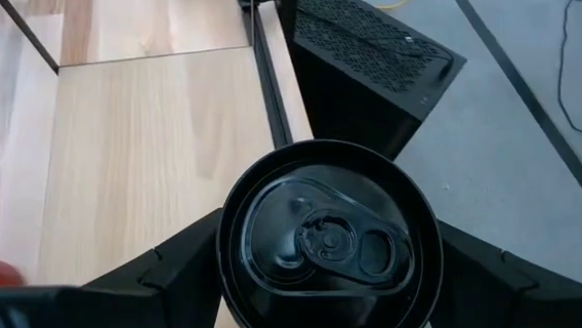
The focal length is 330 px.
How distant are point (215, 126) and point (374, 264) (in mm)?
259

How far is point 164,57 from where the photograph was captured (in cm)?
34.2

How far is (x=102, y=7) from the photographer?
16.91 inches

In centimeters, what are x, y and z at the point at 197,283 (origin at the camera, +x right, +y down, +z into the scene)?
(-2.1, 2.7, 7.5)

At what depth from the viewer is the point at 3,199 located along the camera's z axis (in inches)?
12.22

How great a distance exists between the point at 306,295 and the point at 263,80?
1.014 feet

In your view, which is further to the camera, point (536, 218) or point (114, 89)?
point (536, 218)

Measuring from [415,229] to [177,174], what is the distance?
233 mm

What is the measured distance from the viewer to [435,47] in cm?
81.4

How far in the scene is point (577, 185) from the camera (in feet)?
4.454

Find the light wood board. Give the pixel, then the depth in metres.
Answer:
(150,134), 0.300 metres

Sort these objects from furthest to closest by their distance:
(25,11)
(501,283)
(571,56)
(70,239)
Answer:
(571,56)
(25,11)
(70,239)
(501,283)

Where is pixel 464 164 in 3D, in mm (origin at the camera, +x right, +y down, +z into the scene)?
(711, 2, 1366)

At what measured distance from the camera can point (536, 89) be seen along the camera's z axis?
1.579 metres

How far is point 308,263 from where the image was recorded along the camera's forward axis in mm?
72

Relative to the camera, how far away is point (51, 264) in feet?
0.797

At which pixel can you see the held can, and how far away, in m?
[325, 241], 0.072 m

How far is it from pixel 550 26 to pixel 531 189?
1043 millimetres

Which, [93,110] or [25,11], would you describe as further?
[25,11]
